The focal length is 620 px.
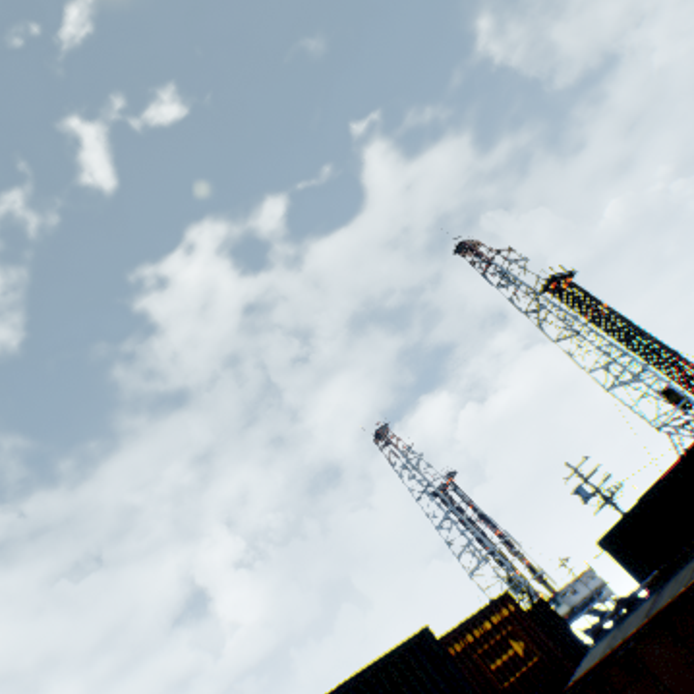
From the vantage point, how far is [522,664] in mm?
19796

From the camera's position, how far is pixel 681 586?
11.2 metres

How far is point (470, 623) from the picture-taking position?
20046 millimetres

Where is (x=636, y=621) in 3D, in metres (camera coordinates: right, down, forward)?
(4.72, 4.43, 12.01)

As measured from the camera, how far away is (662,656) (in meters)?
11.6

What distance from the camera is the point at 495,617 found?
20.6 metres

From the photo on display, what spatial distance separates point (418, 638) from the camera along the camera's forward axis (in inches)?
624

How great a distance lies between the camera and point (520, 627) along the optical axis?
2074 centimetres

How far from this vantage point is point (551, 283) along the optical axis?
6250 centimetres

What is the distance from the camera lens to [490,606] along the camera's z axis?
68.3 feet
